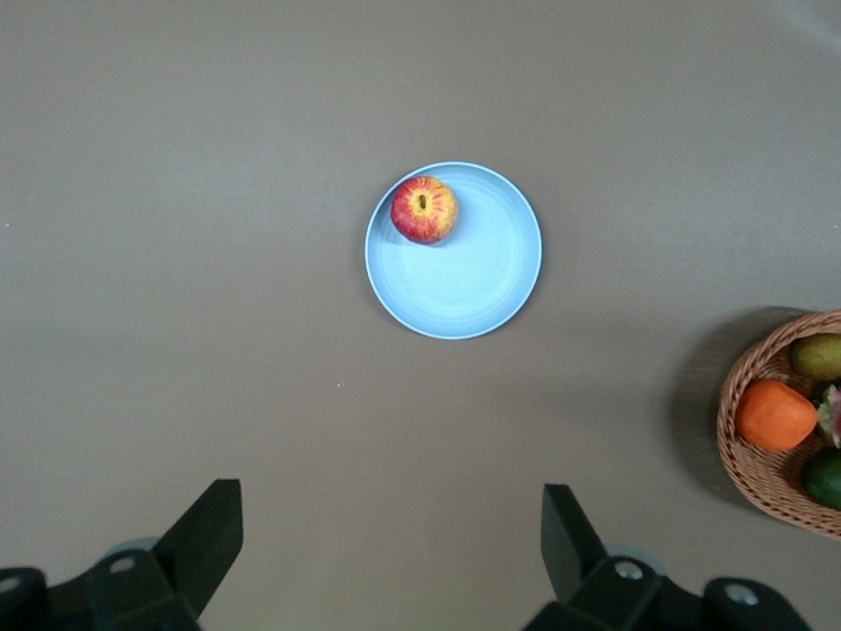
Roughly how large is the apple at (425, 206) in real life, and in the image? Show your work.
Real size ≈ 7.0 cm
Opposite edges: (415, 242), (433, 178)
Apparent size = √((433 − 415)² + (242 − 178)²) = 66 px
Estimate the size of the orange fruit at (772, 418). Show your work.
Real size ≈ 7.4 cm
Opposite edges: (755, 444), (793, 389)
Apparent size = √((793 − 755)² + (444 − 389)²) = 67 px
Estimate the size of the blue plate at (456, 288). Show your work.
Real size ≈ 19.9 cm
Opposite edges: (453, 162), (453, 338)
Apparent size = 338 − 162 = 176 px
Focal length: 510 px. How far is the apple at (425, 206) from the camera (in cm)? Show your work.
Depth = focal length × real size ÷ apparent size = 510 × 7.0 ÷ 66 = 54.1 cm
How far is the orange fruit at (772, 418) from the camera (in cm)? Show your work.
Depth = focal length × real size ÷ apparent size = 510 × 7.4 ÷ 67 = 56.3 cm
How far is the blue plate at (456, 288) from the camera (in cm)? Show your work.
Depth = focal length × real size ÷ apparent size = 510 × 19.9 ÷ 176 = 57.7 cm
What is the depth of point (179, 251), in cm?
61.7
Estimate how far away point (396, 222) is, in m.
0.543
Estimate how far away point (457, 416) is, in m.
0.628
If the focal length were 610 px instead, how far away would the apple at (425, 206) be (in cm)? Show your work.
Depth = focal length × real size ÷ apparent size = 610 × 7.0 ÷ 66 = 64.7 cm
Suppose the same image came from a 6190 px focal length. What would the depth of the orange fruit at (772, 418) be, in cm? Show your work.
Depth = focal length × real size ÷ apparent size = 6190 × 7.4 ÷ 67 = 683.7 cm
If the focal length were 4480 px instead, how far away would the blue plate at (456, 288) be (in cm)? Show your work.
Depth = focal length × real size ÷ apparent size = 4480 × 19.9 ÷ 176 = 506.5 cm
